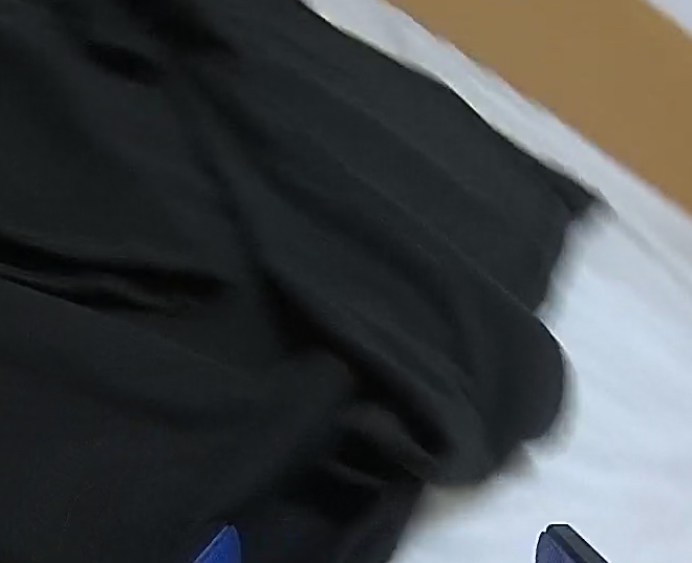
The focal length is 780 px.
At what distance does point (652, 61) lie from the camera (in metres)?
0.977

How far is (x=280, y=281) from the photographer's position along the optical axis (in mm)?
265

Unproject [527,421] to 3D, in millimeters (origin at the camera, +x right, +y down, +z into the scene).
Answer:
(65, 50, 273)

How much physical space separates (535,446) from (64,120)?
22.2 cm

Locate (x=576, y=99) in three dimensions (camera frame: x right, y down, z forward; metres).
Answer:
(0.311, -0.255, 1.028)

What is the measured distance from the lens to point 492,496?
0.804 feet

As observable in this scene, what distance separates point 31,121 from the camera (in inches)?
11.17

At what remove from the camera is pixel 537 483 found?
26.5 centimetres

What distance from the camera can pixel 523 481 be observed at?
10.34 inches

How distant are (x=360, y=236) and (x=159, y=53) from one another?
16.4cm

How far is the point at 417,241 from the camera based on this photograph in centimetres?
31.7

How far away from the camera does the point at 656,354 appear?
0.457m

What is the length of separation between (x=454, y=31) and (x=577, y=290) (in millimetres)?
700

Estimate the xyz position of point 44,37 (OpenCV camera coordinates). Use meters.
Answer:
(-0.144, -0.119, 0.344)

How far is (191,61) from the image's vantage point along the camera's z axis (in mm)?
398
